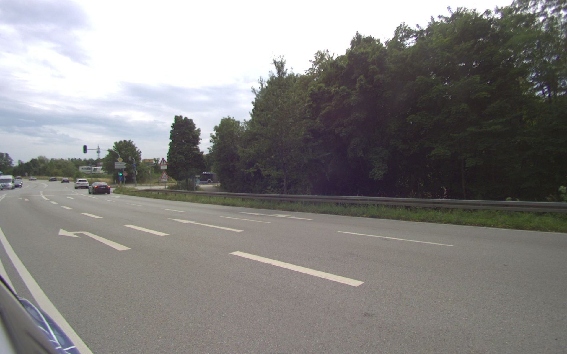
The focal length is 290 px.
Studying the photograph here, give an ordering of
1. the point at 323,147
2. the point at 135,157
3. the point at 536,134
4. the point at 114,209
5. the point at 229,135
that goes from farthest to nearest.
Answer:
1. the point at 135,157
2. the point at 229,135
3. the point at 323,147
4. the point at 114,209
5. the point at 536,134

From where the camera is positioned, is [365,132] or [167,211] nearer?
[167,211]

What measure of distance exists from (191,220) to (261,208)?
18.1 feet

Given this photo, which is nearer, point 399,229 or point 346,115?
point 399,229

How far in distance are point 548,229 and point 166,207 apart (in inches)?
706

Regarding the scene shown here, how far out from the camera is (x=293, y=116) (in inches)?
684

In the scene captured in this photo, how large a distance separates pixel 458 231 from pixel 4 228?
14.5 metres

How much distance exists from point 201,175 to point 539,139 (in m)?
40.3

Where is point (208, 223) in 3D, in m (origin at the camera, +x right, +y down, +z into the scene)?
(-2.61, 1.71, 10.84)

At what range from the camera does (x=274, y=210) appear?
52.3 feet

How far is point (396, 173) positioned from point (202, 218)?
1471cm

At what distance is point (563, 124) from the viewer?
13.8m

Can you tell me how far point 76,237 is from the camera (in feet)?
26.2

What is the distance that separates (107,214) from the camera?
14186mm

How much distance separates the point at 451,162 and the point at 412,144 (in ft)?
12.0

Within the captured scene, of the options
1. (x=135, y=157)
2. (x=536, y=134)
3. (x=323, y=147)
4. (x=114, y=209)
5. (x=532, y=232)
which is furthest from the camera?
(x=135, y=157)

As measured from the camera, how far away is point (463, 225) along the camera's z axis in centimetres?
980

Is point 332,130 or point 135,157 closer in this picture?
point 332,130

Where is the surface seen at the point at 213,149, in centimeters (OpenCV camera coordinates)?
(-915, -362, 4126)

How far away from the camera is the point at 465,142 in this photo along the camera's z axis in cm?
1571

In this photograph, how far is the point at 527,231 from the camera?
844 cm

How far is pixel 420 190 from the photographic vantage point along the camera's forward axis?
19.6 meters

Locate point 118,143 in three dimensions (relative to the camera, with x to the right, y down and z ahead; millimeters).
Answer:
(-38789, -7615, 71364)
